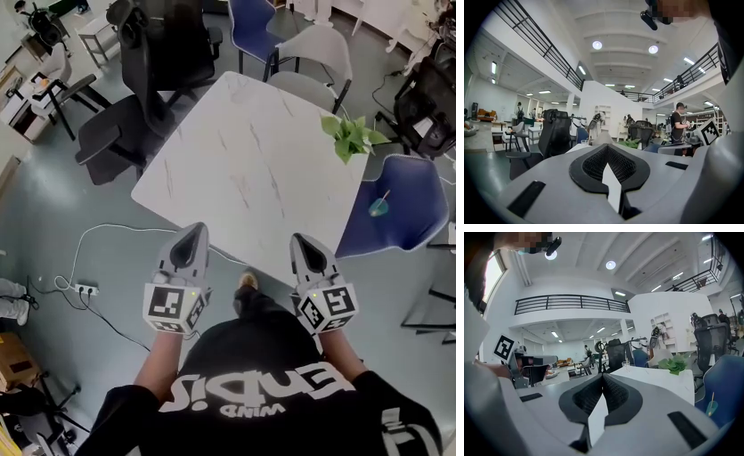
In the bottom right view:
Query: What's the distance from my viewpoint to the spot at pixel (x=653, y=286)? Report lengths in feet.
Result: 15.0 ft.
Query: What's the distance from my viewpoint to the spot at pixel (x=623, y=362)? Report lengths in feet.
Result: 2.4 ft.
Query: What's the distance from my viewpoint to the spot at pixel (x=573, y=291)? Report lengths in feet.
Result: 8.9 ft.
Query: What's the distance from my viewpoint to the spot at pixel (x=651, y=286)? Report lengths in feet.
Result: 14.7 ft.
Query: What's the distance from my viewpoint to the spot at pixel (x=604, y=366)? Report lengths in feet.
Result: 5.1 ft.
